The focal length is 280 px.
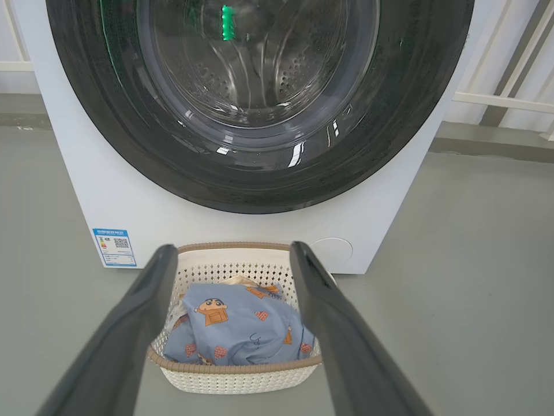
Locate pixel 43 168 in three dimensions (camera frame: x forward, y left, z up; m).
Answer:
(0.817, 0.746, 0.126)

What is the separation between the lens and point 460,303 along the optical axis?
0.671 metres

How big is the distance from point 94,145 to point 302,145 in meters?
0.311

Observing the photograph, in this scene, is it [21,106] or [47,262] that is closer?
[47,262]

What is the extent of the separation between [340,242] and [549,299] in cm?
54.9

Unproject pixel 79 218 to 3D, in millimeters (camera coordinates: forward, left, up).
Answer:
(671, 504, -27)

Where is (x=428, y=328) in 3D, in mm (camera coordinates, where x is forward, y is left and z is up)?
(604, -299, -240)

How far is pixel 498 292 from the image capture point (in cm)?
71.6

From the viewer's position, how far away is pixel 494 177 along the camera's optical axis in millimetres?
1204

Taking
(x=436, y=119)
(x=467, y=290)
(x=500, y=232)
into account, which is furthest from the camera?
(x=500, y=232)

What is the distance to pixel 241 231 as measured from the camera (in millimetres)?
538

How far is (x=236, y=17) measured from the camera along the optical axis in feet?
1.187

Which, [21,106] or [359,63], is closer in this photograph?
[359,63]

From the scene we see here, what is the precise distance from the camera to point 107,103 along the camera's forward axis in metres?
0.337

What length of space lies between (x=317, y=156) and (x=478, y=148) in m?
1.243

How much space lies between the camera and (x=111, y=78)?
0.326m

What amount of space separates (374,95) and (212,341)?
0.413 m

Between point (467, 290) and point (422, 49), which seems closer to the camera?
point (422, 49)

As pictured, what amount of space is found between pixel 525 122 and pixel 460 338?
1.422 meters

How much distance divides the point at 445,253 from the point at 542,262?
0.284 m

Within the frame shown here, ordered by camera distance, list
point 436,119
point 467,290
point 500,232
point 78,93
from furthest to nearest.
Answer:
point 500,232 → point 467,290 → point 436,119 → point 78,93

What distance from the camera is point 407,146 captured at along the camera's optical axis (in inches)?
18.38

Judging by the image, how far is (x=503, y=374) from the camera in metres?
0.552
